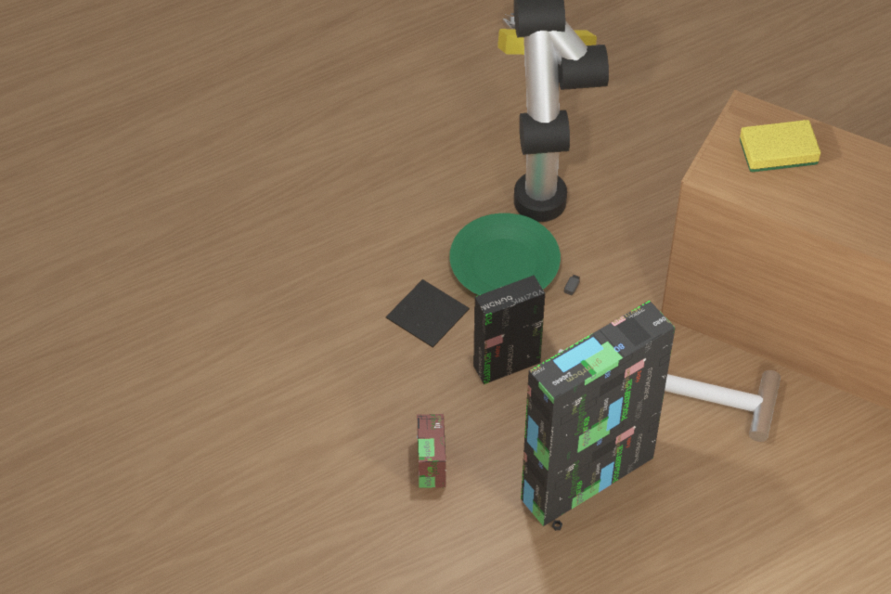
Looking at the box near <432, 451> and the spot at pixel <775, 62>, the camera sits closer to the box near <432, 451>.
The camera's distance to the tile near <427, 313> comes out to 2.8 meters.
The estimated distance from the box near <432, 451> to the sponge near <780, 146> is 0.6 meters.
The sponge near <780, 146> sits 2.6 meters from the camera.
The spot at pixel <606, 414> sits 2.5 meters from the camera.
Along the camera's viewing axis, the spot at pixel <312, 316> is 2.8 meters out.
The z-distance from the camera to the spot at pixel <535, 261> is 2.9 meters.
